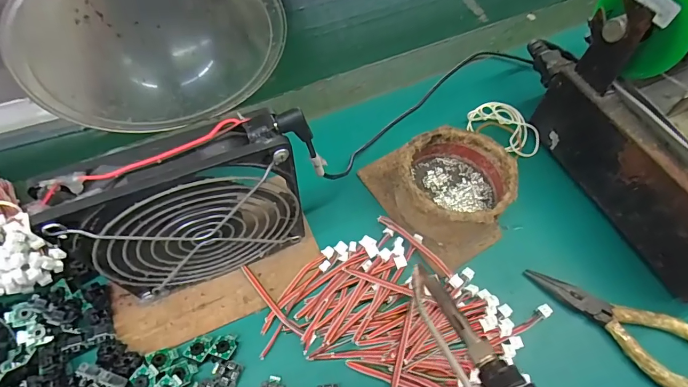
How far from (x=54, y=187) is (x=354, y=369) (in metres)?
0.194

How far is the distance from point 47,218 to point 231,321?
0.133 m

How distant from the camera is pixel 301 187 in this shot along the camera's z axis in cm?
32.3

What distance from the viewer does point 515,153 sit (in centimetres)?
34.1

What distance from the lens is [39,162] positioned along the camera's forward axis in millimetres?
342

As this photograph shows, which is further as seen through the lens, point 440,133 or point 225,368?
point 440,133

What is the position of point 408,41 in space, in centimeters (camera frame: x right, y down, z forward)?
(6.9, -16.4, 42.0)

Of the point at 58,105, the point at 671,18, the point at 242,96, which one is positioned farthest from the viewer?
the point at 242,96

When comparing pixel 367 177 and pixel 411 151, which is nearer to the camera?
pixel 411 151

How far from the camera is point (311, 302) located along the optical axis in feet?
0.877

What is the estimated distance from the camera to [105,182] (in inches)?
7.13

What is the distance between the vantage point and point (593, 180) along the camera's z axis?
0.307 meters

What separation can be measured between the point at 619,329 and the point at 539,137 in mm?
163

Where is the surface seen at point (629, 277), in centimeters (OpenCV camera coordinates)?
(22.0, 6.5, 30.0)

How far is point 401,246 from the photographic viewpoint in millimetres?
286

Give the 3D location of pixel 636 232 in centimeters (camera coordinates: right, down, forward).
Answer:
(21.6, 2.9, 28.8)

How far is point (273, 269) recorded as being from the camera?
0.284 m

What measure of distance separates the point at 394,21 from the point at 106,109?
0.302 meters

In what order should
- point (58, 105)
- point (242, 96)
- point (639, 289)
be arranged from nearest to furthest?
1. point (58, 105)
2. point (639, 289)
3. point (242, 96)

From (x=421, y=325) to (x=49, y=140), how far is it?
1.156 feet

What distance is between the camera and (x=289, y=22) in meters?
0.436

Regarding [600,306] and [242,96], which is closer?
[600,306]

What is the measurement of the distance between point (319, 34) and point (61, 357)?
0.368 metres
